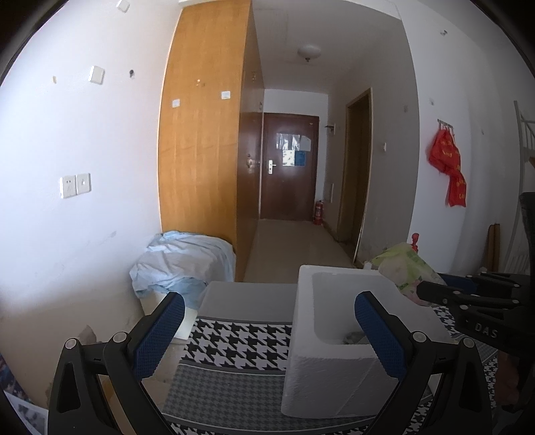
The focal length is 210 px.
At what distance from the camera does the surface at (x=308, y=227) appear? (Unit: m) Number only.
3.62
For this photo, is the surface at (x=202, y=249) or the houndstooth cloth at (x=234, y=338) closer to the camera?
houndstooth cloth at (x=234, y=338)
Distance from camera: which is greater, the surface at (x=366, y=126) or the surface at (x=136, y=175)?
surface at (x=366, y=126)
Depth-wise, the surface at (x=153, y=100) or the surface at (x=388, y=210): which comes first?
surface at (x=153, y=100)
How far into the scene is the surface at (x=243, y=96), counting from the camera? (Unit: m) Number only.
1.21
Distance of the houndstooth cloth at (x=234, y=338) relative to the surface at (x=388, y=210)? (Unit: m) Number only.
1.72
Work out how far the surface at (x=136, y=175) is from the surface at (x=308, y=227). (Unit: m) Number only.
3.01
